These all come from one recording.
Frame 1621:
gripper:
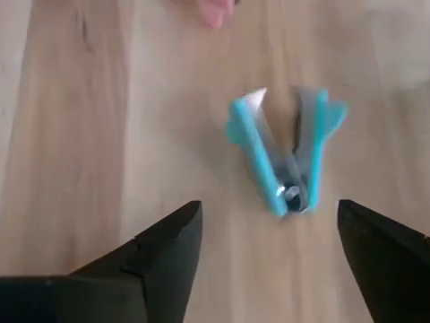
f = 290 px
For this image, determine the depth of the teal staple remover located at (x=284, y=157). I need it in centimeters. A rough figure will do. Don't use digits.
thirteen centimetres
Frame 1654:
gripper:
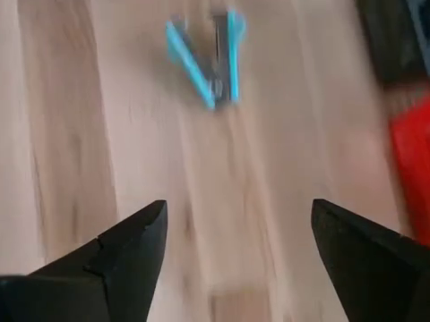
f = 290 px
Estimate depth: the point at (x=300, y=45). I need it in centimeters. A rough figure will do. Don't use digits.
twenty centimetres
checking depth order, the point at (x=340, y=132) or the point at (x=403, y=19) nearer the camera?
the point at (x=403, y=19)
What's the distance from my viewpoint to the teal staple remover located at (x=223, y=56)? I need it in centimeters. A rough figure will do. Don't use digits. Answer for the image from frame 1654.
eighteen centimetres
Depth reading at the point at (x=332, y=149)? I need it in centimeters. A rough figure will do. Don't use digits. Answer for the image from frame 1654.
nineteen centimetres
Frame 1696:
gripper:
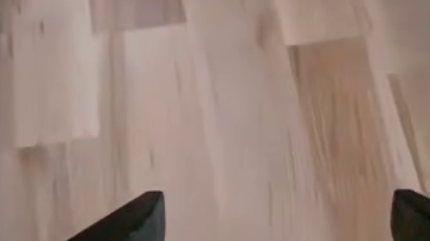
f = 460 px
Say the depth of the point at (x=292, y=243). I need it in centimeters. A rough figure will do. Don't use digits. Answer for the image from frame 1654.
eighteen centimetres
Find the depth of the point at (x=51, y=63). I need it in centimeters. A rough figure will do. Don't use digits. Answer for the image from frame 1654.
eighteen centimetres
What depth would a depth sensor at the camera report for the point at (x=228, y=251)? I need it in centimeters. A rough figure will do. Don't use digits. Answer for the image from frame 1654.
eighteen centimetres
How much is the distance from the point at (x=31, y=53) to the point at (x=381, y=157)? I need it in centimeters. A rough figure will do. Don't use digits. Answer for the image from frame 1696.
sixteen centimetres
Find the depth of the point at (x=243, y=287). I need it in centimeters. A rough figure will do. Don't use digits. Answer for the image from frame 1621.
twelve centimetres
